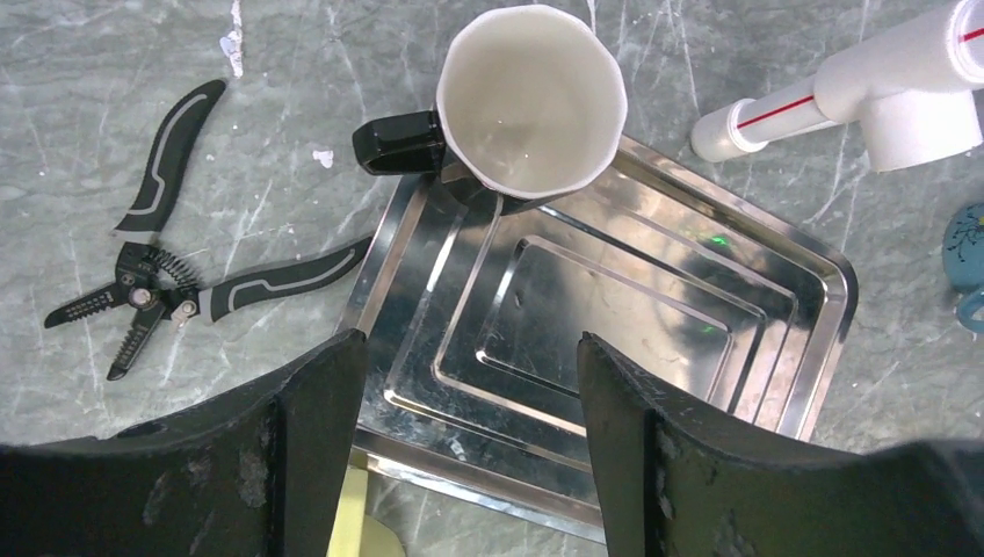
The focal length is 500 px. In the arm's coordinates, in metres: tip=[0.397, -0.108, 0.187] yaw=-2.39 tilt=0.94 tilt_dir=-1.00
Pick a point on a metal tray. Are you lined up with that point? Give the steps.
Metal tray: pixel (650, 263)
Going straight down, the gripper lands at: (416, 316)
Gap right in the picture ≈ 0.161 m
Gap up in the picture ≈ 0.037 m
Picture right, in the arm's axes = (cos(yaw), sin(yaw)) = (cos(-2.39), sin(-2.39)) = (-0.731, -0.683)
Picture up, in the arm's axes = (-sin(yaw), cos(yaw)) = (0.683, -0.731)
Move = gap right · picture right + gap up · picture up = 0.161 · (-0.731, -0.683) + 0.037 · (0.683, -0.731) = (-0.092, -0.137) m
New position = tip + move = (0.397, -0.108) + (-0.092, -0.137) = (0.305, -0.245) m
Distance to move = √((-0.092)² + (-0.137)²) = 0.165 m
Lined up (within 0.02 m)? 0.165 ≥ 0.02, so no
